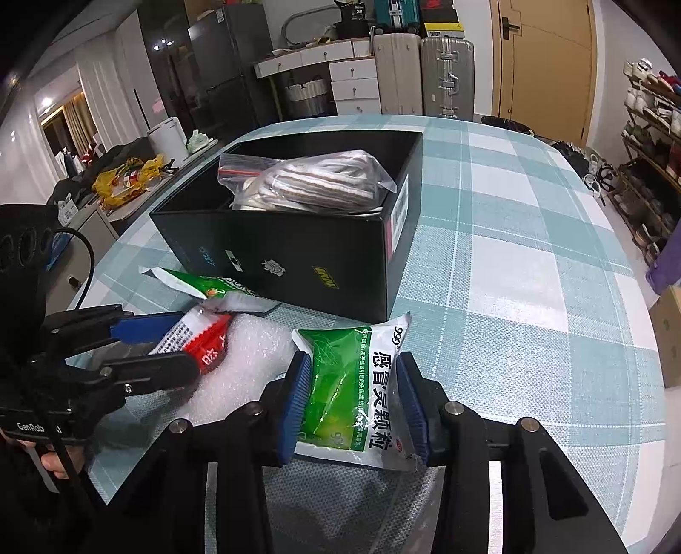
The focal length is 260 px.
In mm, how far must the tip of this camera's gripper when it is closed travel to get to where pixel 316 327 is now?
38

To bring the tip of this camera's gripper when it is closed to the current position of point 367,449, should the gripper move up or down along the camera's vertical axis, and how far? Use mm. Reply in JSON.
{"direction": "down", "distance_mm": 32}

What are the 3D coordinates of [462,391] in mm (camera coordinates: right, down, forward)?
(56, 49, 119)

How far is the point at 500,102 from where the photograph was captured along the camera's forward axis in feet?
4.694

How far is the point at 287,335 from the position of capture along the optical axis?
0.152 m

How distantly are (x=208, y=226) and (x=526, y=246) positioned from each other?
228mm

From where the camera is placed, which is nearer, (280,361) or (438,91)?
(280,361)

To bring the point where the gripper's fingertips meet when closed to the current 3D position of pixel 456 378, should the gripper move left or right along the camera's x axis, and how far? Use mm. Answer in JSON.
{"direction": "right", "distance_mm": 53}

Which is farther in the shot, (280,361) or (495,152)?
(495,152)

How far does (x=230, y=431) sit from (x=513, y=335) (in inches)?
5.85

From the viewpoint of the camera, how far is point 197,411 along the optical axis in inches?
4.99

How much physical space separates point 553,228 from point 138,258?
46.0cm

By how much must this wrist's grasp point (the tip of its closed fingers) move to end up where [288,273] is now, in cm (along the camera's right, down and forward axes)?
(-3.6, -4.8, 1.1)

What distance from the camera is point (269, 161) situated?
18.9cm

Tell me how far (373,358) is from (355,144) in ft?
0.514

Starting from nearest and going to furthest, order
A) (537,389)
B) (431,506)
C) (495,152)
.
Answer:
(431,506) → (537,389) → (495,152)

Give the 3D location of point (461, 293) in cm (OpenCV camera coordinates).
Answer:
(6.9, -0.1, 15.6)

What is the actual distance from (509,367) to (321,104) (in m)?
2.158

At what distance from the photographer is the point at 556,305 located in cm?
13.8

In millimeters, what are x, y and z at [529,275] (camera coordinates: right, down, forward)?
(128, -14, 157)

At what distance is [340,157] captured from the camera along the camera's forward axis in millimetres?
104

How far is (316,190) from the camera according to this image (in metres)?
0.106

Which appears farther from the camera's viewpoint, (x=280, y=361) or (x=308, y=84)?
(x=308, y=84)

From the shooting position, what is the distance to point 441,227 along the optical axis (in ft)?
0.648

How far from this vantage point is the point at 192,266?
0.180m

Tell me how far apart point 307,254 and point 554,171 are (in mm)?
369

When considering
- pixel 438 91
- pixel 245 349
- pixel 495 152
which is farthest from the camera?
pixel 438 91
